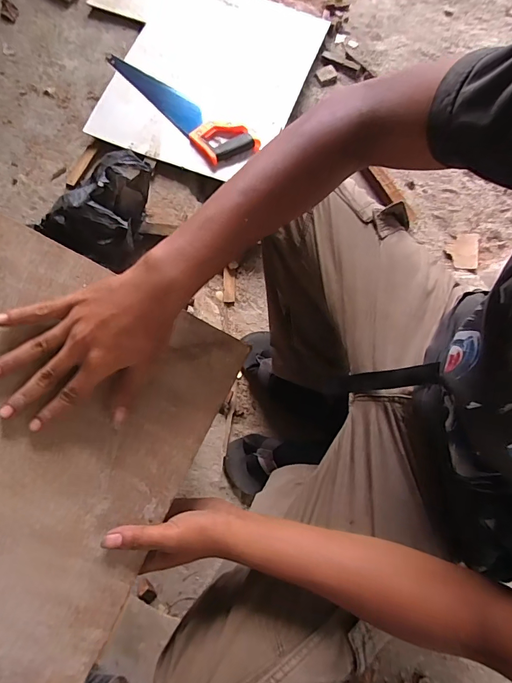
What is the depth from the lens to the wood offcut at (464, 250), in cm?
92.2
